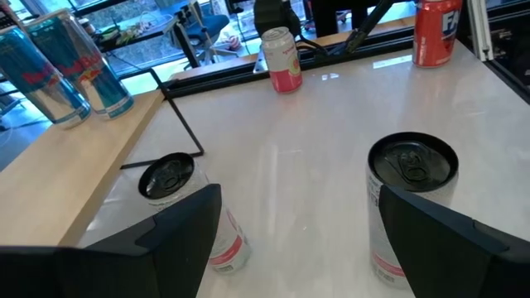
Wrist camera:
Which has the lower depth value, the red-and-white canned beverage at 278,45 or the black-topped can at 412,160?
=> The black-topped can is closer to the camera.
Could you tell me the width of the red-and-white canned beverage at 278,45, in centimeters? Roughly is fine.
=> Looks like 6 centimeters.
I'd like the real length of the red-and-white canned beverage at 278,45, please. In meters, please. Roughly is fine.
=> I'd say 0.13 meters.
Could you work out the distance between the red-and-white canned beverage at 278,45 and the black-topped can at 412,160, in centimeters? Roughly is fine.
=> Roughly 40 centimeters.
